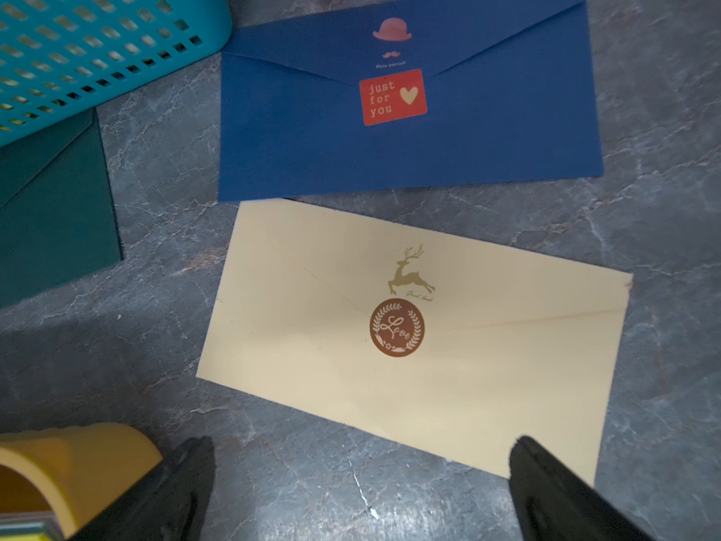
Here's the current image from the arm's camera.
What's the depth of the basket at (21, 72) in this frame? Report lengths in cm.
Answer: 16.5 centimetres
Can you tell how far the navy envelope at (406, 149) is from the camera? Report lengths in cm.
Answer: 18.0 centimetres
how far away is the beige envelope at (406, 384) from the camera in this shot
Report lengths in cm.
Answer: 17.1 centimetres
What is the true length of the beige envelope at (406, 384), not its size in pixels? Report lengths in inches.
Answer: 8.7 inches
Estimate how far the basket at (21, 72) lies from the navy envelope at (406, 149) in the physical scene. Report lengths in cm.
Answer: 21.1 centimetres
